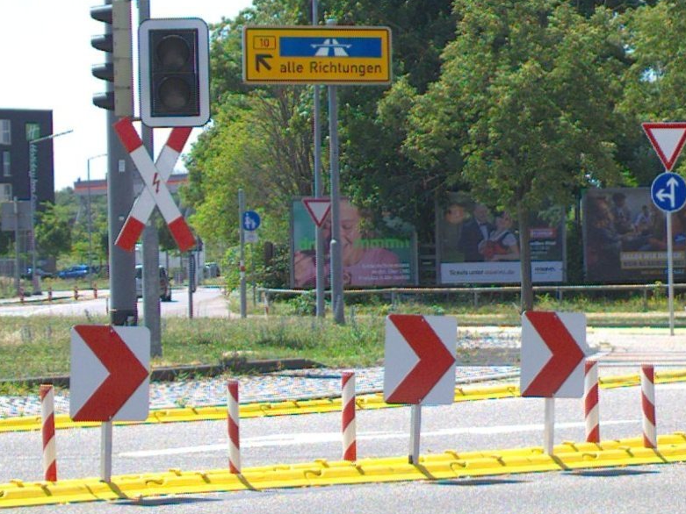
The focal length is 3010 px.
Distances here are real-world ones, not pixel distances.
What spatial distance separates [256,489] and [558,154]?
55.4m

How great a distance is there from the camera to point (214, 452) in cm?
1914

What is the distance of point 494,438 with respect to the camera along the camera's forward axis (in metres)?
20.1

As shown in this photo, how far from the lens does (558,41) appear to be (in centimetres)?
7086

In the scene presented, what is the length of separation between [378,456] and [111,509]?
322 centimetres

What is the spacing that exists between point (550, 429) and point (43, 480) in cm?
494

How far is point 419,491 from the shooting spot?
16.9 m

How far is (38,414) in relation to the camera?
2163 cm

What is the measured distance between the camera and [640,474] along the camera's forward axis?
59.4 ft

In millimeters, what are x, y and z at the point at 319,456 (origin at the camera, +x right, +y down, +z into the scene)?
(-143, 1222, 18496)

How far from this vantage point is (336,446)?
758 inches

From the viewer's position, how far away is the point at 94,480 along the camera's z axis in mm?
15967

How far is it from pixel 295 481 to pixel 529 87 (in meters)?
53.5

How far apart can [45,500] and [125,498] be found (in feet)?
1.65

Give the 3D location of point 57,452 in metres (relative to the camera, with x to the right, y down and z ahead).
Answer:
(-1.82, 1.24, 19.20)

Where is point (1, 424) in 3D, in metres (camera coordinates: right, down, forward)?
(-2.32, 1.13, 20.57)

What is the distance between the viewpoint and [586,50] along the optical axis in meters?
70.9
